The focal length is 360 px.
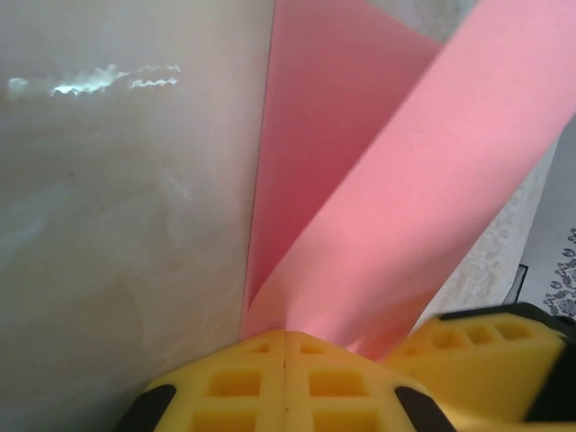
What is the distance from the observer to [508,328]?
11.1 centimetres

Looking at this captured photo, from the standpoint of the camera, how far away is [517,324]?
0.359 ft

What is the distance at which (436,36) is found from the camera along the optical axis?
0.108 m

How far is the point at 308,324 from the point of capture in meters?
0.099

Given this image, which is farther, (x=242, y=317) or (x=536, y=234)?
(x=536, y=234)

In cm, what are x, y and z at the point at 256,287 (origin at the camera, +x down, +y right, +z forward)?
(1.6, -0.6, 8.1)

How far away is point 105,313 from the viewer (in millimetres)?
56

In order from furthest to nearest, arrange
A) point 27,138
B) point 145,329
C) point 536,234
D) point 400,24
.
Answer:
point 536,234, point 400,24, point 145,329, point 27,138

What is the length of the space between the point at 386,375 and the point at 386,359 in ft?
0.156

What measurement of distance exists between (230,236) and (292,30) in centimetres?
4.1

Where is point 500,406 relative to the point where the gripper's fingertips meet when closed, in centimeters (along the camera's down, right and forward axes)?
(2.4, 6.7, 1.4)

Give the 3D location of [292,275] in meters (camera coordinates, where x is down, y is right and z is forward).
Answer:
(0.014, 0.003, 0.087)

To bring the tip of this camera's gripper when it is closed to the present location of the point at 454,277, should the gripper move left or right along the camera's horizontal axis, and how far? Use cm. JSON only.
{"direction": "right", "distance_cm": 10.6}

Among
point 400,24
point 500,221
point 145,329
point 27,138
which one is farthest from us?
point 500,221

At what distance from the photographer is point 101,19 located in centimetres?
4.4

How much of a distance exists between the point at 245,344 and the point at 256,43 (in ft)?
0.205

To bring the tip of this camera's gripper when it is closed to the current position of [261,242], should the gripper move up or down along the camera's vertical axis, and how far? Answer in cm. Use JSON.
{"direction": "up", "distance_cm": 2.9}

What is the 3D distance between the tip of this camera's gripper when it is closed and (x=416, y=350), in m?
0.044

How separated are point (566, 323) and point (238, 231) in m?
0.108

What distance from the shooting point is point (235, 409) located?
0.058 meters

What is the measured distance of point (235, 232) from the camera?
0.072m

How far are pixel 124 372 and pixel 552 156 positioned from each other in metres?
0.469

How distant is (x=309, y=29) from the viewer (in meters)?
0.068

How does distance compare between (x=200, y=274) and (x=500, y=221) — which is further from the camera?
(x=500, y=221)

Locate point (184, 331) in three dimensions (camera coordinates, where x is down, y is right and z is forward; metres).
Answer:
(0.022, -0.019, 0.070)

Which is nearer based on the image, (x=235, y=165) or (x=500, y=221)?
(x=235, y=165)
